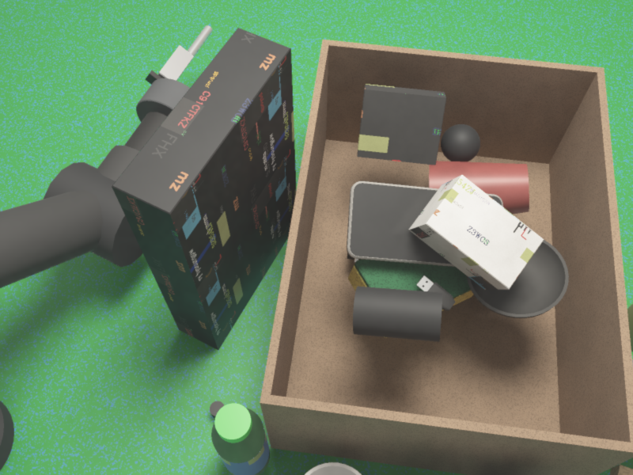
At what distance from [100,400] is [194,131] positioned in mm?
344

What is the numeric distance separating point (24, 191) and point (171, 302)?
0.297 m

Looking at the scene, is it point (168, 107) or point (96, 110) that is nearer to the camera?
point (168, 107)

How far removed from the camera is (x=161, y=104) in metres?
0.748

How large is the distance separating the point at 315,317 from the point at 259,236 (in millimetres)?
120

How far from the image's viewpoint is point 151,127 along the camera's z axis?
748 millimetres

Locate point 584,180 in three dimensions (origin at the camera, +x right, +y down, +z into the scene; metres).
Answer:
(0.282, -0.060, 0.718)

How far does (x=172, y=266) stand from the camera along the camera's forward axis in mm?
584

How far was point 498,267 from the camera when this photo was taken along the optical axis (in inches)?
23.47

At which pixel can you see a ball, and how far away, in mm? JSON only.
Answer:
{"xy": [460, 143], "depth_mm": 729}

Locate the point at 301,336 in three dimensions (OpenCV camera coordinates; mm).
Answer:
(-17, 109, 750)

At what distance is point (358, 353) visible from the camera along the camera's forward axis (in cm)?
74.1

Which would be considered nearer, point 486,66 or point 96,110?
point 486,66

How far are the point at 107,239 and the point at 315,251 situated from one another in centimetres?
24.2

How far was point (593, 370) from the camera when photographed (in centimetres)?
62.9

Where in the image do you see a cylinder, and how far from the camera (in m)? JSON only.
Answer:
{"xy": [397, 313], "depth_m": 0.592}

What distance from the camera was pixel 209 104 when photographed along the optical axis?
1.767 ft

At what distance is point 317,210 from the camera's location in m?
0.828

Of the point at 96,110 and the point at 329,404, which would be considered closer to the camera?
the point at 329,404
